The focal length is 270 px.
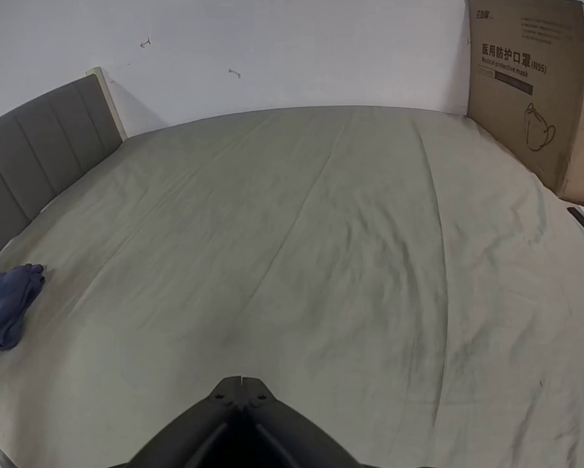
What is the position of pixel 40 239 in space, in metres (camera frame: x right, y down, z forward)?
(-0.609, -0.008, 0.468)

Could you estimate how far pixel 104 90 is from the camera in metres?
0.897

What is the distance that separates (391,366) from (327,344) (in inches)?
2.69

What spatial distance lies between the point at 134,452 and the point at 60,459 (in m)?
0.101

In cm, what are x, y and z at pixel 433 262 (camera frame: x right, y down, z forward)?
(18.8, 3.2, 33.1)

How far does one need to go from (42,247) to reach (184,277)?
432mm

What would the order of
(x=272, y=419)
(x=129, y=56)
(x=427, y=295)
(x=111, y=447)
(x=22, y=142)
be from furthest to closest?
1. (x=129, y=56)
2. (x=22, y=142)
3. (x=427, y=295)
4. (x=111, y=447)
5. (x=272, y=419)

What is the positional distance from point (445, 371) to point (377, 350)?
7.5 cm

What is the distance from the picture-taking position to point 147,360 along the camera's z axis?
0.792 feet

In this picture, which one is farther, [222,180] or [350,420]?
[222,180]

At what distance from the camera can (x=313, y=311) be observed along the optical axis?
0.944ft

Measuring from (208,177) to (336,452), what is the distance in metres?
0.569

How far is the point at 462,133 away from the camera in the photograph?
0.728 m

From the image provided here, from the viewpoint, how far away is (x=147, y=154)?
77.2cm

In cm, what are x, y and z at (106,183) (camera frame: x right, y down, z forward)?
(-52.2, -16.3, 65.0)

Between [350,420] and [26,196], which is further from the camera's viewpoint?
[26,196]

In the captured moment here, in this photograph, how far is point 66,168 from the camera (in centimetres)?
71.5

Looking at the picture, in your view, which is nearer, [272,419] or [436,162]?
[272,419]

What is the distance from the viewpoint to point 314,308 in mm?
290

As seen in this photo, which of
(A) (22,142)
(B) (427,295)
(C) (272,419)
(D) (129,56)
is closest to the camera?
(C) (272,419)

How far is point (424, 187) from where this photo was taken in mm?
473

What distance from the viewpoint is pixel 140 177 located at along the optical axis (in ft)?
2.070

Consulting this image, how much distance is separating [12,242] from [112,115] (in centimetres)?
73.3
